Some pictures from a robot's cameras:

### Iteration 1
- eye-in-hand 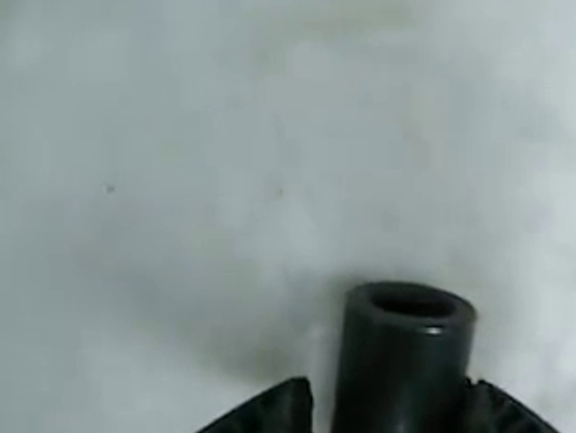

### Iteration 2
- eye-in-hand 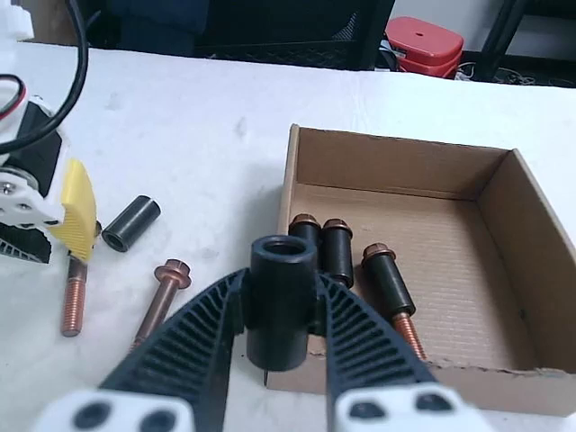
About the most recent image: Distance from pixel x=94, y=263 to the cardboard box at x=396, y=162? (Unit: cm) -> Around 23.3cm, point to point.
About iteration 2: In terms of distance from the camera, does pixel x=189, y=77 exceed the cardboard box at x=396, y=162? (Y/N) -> Y
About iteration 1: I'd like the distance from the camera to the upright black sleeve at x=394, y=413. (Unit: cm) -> Roughly 11.5cm from the viewpoint.
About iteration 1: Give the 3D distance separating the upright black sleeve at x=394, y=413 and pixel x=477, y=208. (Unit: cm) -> Looks like 3.5cm.
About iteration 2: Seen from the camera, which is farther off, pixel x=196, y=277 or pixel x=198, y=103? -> Pixel x=198, y=103 lies farther out.
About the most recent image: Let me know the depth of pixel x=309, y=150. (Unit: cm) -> Maybe 32.4cm.
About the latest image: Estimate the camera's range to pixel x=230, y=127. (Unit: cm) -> It's 39.3cm away.
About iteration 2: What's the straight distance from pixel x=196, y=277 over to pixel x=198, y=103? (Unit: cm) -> About 21.9cm apart.
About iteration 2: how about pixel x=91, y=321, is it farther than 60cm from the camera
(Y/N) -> N
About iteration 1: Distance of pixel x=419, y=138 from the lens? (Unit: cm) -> The camera is 12.9cm from pixel x=419, y=138.
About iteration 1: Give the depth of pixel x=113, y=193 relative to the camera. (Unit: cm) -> Approximately 13.4cm.
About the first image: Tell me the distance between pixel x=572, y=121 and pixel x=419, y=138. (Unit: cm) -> Straight line: 2.3cm.
